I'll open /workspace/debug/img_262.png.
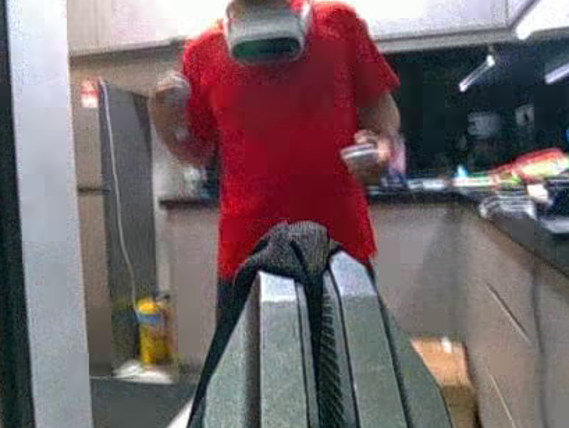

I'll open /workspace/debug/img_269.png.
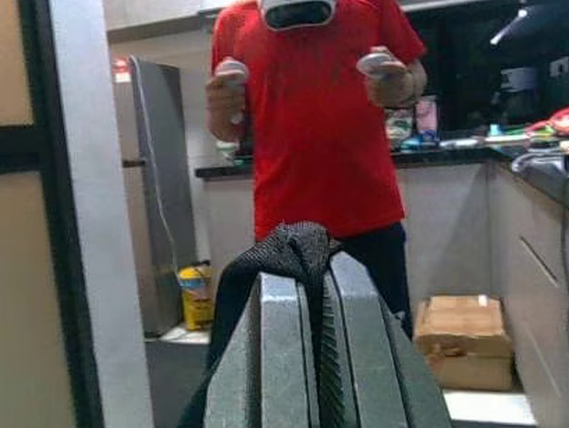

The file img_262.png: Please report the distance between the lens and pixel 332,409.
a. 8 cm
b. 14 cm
a

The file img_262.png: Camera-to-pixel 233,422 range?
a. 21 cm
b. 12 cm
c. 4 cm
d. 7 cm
d

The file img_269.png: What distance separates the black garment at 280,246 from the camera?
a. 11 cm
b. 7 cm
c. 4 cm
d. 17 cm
a

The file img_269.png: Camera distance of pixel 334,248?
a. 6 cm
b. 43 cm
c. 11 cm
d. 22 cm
c

